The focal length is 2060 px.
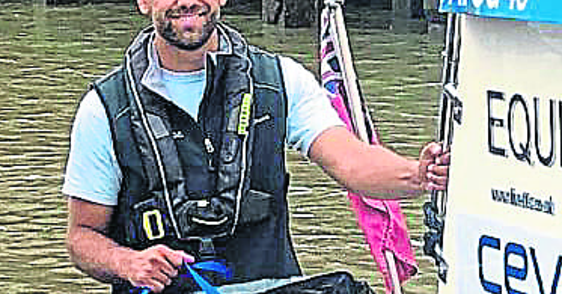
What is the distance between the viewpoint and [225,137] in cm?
440

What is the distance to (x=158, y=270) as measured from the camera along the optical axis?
4.15 m

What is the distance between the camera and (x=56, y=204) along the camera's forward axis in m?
11.8

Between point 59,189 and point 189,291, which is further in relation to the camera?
point 59,189

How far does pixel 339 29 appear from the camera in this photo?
4697 mm

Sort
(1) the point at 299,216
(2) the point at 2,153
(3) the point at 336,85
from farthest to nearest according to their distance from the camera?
(2) the point at 2,153
(1) the point at 299,216
(3) the point at 336,85

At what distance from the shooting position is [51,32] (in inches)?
831

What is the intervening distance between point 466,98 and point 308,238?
6.95 metres

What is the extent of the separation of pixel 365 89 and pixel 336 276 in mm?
12237

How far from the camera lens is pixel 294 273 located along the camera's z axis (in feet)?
15.1

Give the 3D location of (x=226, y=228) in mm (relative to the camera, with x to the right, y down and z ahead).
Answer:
(-116, 174, 4400)

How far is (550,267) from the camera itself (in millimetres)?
3395

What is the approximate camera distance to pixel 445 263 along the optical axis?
12.4ft

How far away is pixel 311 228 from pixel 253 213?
649 cm

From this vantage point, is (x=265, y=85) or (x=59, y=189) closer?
(x=265, y=85)

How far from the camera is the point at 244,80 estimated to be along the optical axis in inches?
176

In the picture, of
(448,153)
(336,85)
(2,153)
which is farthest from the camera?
(2,153)

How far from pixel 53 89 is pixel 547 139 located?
43.4 feet

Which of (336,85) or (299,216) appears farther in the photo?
(299,216)

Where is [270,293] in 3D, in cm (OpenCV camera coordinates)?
(-2, 28, 391)

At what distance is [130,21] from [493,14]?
18984 millimetres

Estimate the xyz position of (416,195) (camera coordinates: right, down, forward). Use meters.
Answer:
(0.29, 0.10, 4.47)

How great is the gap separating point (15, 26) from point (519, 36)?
60.7 ft
